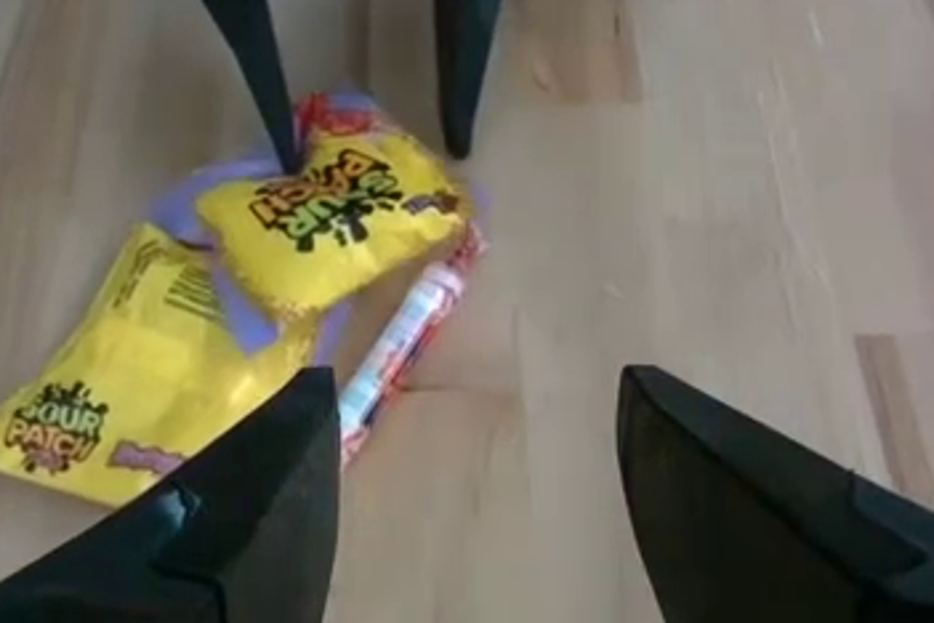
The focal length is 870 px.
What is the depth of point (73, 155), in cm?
27.0
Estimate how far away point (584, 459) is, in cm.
21.5
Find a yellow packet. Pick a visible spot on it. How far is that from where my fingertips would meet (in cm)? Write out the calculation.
Where the fingertips would meet: at (504, 412), depth ~ 10.9 cm
Yellow packet: at (320, 230), depth ~ 22.5 cm
Forward = object depth - fingertip depth = 22.5 - 10.9 = 11.6 cm
Right of the fingertips ~ -3.6 cm
Down from the fingertips ~ -2.7 cm
Straight-line distance = sqrt(forward**2 + right**2 + down**2) = sqrt(11.6**2 + (-3.6)**2 + (-2.7)**2) = 12.4 cm
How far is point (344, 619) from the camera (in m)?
0.200
